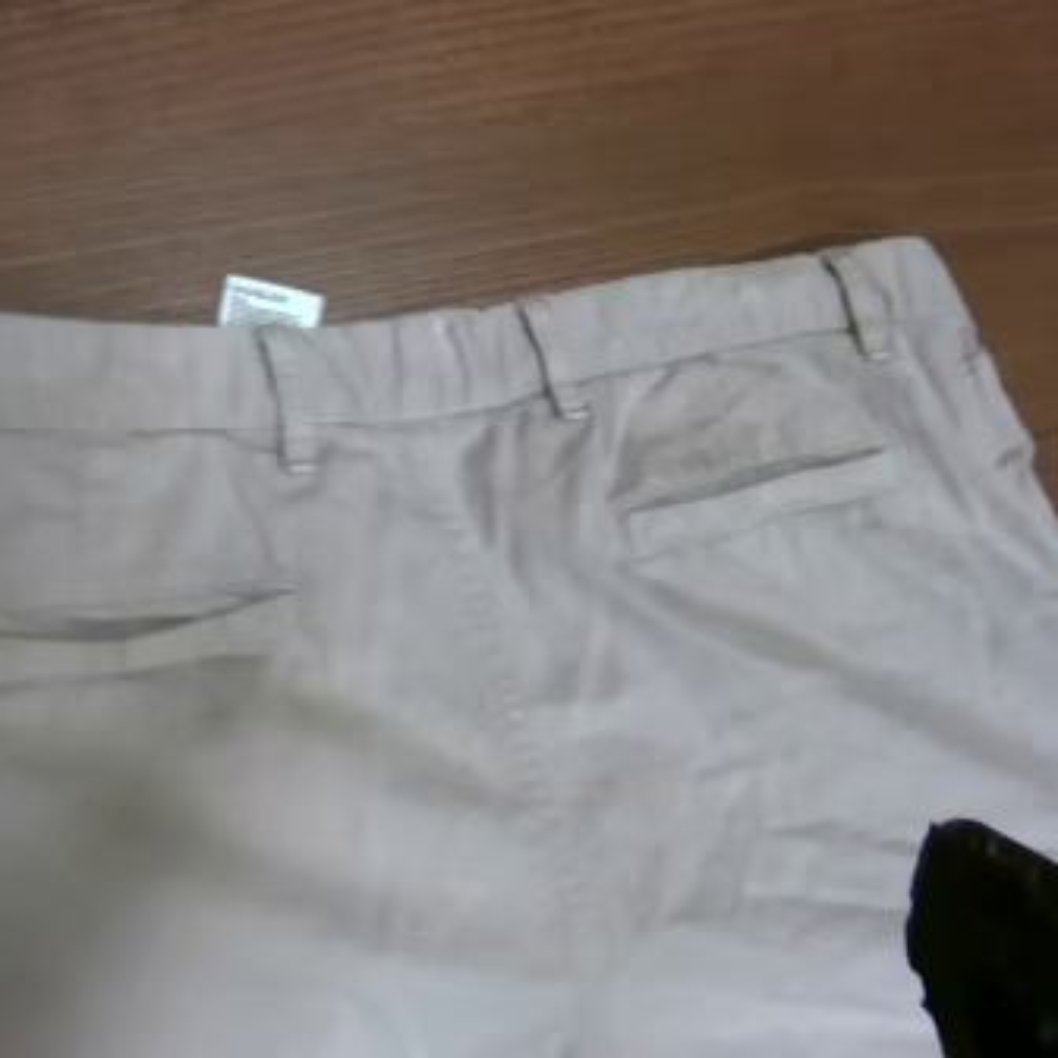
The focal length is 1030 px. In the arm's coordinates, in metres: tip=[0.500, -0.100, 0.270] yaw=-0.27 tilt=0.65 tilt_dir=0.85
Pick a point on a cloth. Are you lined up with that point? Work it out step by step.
Cloth: pixel (445, 653)
Spot straight below the gripper: (180, 681)
Gap right in the picture ≈ 0.095 m
Gap up in the picture ≈ 0.011 m
Picture right, in the arm's axes = (cos(yaw), sin(yaw)) = (cos(-0.27), sin(-0.27)) = (0.964, -0.267)
Picture up, in the arm's axes = (-sin(yaw), cos(yaw)) = (0.267, 0.964)
Move = gap right × picture right + gap up × picture up = 0.095 × (0.964, -0.267) + 0.011 × (0.267, 0.964) = (0.095, -0.015) m
Goal = tip + move = (0.500, -0.100) + (0.095, -0.015) = (0.595, -0.115) m
Length of the move = √(0.095² + (-0.015)²) = 0.096 m
Lined up (within 0.02 m)? 0.096 ≥ 0.02, so no
